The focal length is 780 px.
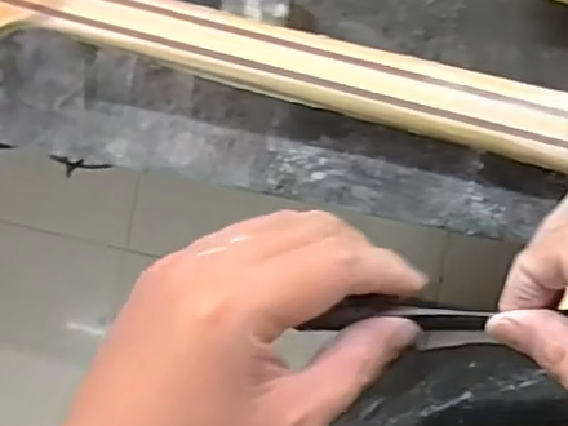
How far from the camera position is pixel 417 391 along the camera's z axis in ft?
2.12

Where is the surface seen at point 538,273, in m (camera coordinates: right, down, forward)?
(0.098, 0.023, 0.286)

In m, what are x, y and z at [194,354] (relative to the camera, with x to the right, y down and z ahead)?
(-0.028, 0.048, 0.274)

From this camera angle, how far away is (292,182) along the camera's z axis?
655mm

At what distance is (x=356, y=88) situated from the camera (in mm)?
583

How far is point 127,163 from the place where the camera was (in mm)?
708

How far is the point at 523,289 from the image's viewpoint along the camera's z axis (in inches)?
11.53

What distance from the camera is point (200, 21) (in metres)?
0.60

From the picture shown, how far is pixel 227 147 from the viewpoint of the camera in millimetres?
675

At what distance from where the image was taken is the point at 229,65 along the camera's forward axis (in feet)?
1.98

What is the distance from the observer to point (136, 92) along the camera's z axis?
2.278 ft

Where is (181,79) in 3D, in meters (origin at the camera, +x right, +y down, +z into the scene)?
(-0.080, -0.111, 0.680)
